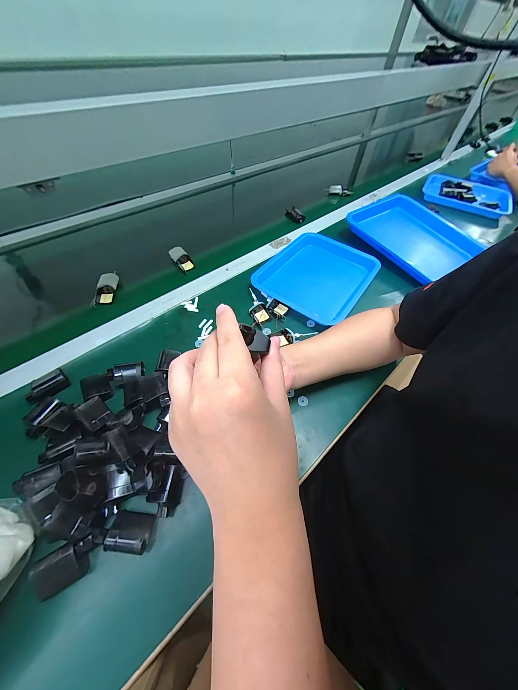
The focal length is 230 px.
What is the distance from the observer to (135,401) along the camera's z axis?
35.8cm

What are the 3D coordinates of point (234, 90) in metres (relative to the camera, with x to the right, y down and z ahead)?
(-0.040, -0.418, 0.385)

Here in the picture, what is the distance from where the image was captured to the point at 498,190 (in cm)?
85.3

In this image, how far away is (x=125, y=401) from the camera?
369mm

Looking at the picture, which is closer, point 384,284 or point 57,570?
point 57,570

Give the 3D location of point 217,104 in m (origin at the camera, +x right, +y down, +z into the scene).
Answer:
(-0.067, -0.384, 0.374)

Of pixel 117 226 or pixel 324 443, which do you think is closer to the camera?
pixel 324 443

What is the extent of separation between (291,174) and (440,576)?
1.382 m

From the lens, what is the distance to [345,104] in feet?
1.871

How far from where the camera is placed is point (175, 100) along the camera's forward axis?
338 millimetres

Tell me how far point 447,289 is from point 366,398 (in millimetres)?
205

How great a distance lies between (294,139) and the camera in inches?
38.90

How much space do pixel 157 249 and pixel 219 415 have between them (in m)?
0.964

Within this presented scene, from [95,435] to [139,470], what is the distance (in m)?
0.085

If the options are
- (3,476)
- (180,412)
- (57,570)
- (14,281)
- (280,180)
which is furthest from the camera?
(280,180)

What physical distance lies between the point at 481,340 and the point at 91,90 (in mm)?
803

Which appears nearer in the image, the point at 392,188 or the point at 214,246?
the point at 392,188

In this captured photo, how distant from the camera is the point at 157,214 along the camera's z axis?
0.799m

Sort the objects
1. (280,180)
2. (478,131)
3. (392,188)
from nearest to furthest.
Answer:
(392,188)
(280,180)
(478,131)

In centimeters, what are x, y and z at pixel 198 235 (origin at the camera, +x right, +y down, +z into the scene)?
(-27.6, -49.7, 106.1)

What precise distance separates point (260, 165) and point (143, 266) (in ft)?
2.121

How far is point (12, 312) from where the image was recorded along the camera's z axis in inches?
34.81

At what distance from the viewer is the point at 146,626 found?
24.5cm
